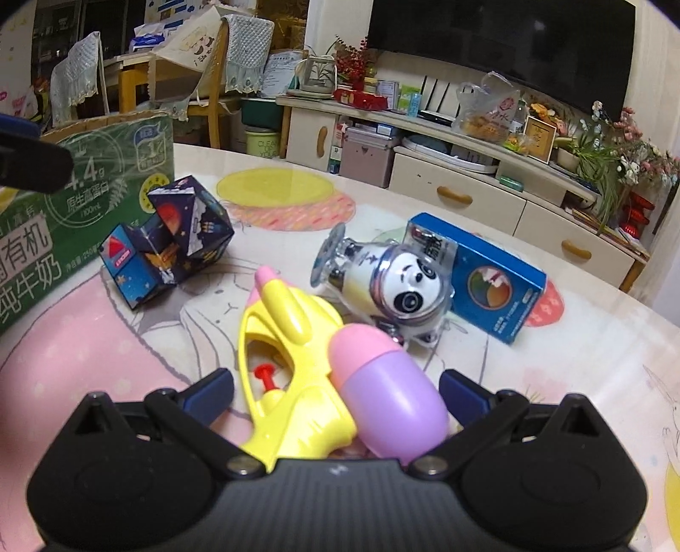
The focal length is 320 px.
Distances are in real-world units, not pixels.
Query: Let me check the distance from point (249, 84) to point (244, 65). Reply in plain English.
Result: The real-world distance between point (249, 84) and point (244, 65) is approximately 117 millimeters.
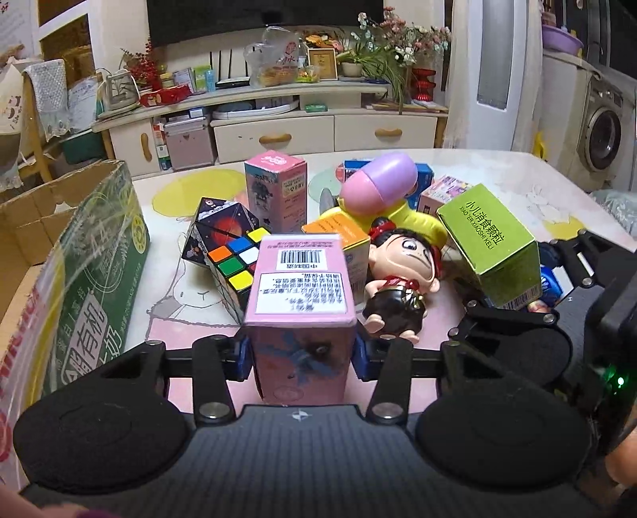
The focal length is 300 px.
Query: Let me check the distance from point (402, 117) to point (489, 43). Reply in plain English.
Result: The real-world distance between point (402, 117) and point (489, 43) is approximately 563 millimeters.
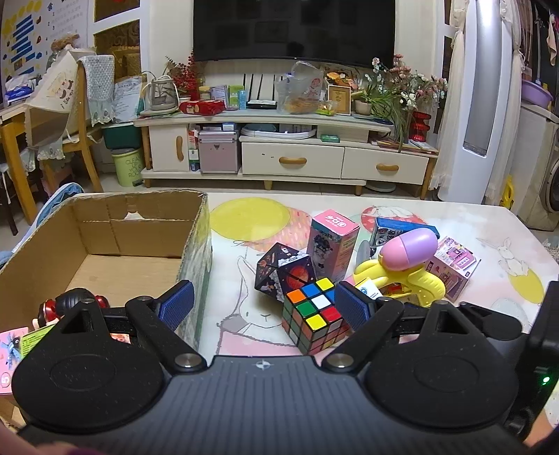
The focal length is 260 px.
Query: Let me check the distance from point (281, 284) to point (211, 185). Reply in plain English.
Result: The real-world distance between point (281, 284) and point (211, 185) is approximately 1271 millimeters.
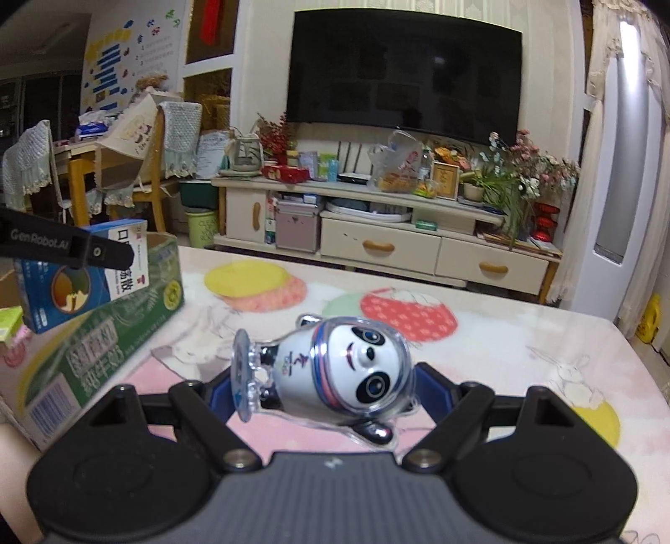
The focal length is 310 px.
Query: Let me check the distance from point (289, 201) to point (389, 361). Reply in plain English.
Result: The real-world distance between point (289, 201) and point (389, 361) is approximately 1342 millimeters.
